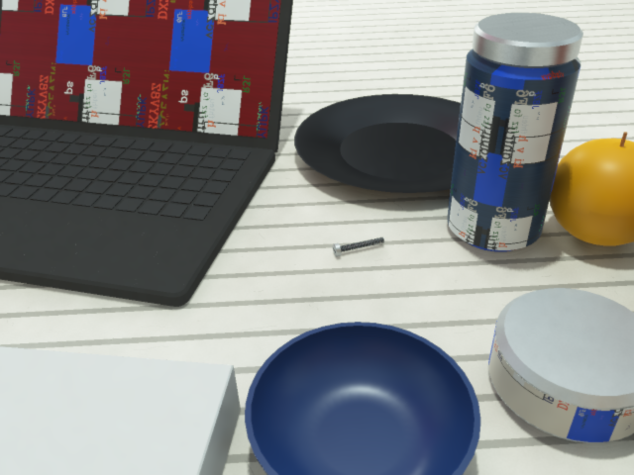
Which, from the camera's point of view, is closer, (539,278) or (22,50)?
(539,278)

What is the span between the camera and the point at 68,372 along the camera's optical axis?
30.1cm

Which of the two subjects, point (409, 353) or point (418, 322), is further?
point (418, 322)

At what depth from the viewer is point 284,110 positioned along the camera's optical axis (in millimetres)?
635

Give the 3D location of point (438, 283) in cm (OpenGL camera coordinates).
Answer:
(8.1, -3.1, -40.3)

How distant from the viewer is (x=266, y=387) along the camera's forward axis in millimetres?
307

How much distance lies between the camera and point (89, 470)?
0.256m

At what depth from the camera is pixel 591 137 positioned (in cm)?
56.6

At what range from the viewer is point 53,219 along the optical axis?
458 mm

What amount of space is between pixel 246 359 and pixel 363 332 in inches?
2.88

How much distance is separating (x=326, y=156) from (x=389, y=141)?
0.072 m

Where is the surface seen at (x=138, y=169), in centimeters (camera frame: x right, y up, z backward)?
(-15.3, 5.8, -51.5)

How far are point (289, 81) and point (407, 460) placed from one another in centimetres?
50.6

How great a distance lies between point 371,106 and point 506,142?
0.253 metres

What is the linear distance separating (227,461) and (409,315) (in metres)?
0.145

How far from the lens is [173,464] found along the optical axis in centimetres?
25.8

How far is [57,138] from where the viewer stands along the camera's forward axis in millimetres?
569

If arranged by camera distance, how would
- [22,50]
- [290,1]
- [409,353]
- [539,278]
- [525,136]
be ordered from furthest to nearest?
[22,50] → [290,1] → [539,278] → [525,136] → [409,353]

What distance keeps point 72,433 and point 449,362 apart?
18.3 centimetres

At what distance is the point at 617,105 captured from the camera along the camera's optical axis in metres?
0.621

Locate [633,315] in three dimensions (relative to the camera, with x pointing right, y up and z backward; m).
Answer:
(0.170, -0.042, -0.324)

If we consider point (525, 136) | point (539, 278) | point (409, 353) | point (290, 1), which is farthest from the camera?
point (290, 1)
